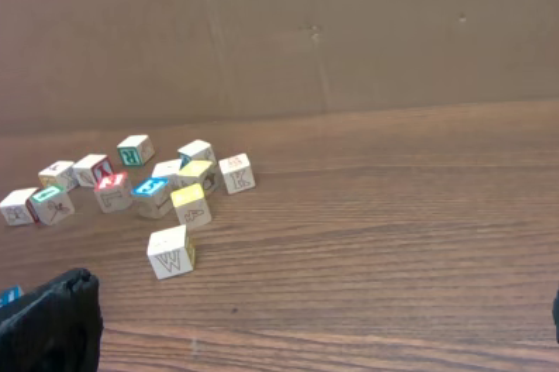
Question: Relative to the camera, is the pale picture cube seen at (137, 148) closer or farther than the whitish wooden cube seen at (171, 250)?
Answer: Farther.

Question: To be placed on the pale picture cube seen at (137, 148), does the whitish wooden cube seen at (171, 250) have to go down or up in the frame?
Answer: Up.

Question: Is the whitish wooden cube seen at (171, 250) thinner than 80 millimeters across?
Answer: Yes.

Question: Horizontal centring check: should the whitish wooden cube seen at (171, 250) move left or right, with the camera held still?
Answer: Right.

